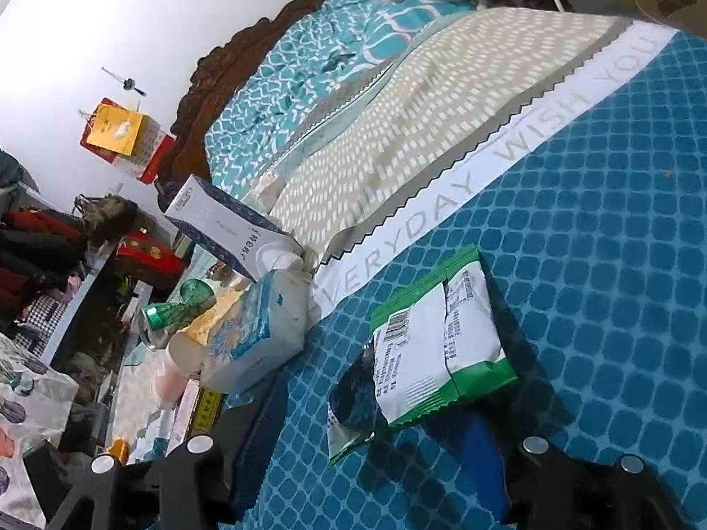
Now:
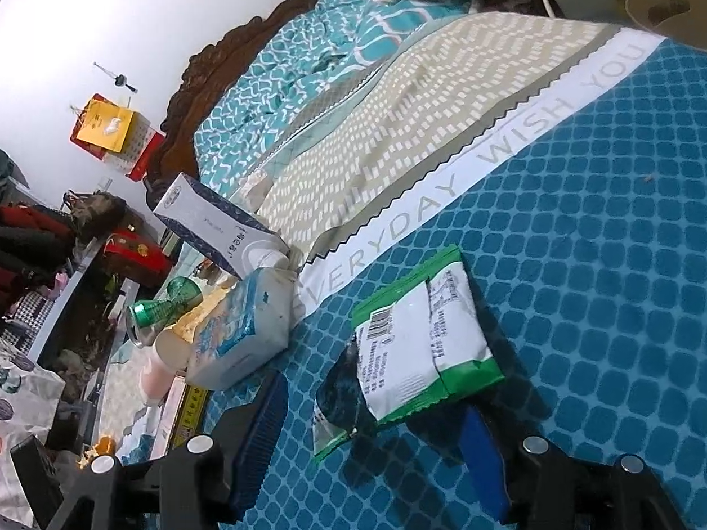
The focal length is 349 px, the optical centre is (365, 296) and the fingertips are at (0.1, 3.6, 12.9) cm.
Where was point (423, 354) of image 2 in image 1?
[436, 355]
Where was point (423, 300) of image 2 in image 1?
[440, 301]
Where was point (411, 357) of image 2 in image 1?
[424, 359]
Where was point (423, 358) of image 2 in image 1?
[435, 360]
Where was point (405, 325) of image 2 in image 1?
[420, 327]
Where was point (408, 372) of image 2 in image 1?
[420, 373]
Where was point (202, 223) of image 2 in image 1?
[214, 225]
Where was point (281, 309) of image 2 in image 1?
[296, 311]
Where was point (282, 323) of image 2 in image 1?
[297, 326]
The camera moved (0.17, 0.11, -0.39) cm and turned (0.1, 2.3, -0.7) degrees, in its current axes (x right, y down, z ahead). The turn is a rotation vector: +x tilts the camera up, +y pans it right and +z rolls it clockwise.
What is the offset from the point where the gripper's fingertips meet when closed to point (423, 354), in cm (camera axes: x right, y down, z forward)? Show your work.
In image 1: (436, 355)
Lens distortion: small
With the camera's turn undone = (436, 355) rotated by (-0.1, -2.3, 0.7) degrees = (421, 356)
Parallax in x = 421 - 423 = -2 px, too small to triangulate
Estimated depth ≈ 12.1 cm
Right of the camera = (x - centre x) × depth / focal length = (423 - 365) × 12.1 / 349 = 2.0 cm
Down from the camera = (y - centre y) × depth / focal length = (354 - 296) × 12.1 / 349 = 2.0 cm
Offset = (right, down, depth) - fingertips = (2.0, 2.0, 12.1) - (0.1, 3.6, 12.9) = (1.9, -1.6, -0.8) cm
Between the fingers? maybe
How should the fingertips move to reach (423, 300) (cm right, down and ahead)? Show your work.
In image 1: (440, 301)
Lens distortion: small
With the camera's turn undone = (440, 301) rotated by (-0.1, -2.3, 0.7) degrees = (425, 302)
Parallax in x = 425 - 423 = 2 px, too small to triangulate
Estimated depth ≈ 14.5 cm
Right of the camera = (x - centre x) × depth / focal length = (423 - 365) × 14.5 / 349 = 2.4 cm
Down from the camera = (y - centre y) × depth / focal length = (300 - 296) × 14.5 / 349 = 0.2 cm
Offset = (right, down, depth) - fingertips = (2.4, 0.2, 14.5) - (0.1, 3.6, 12.9) = (2.3, -3.4, 1.6) cm
Between the fingers? no
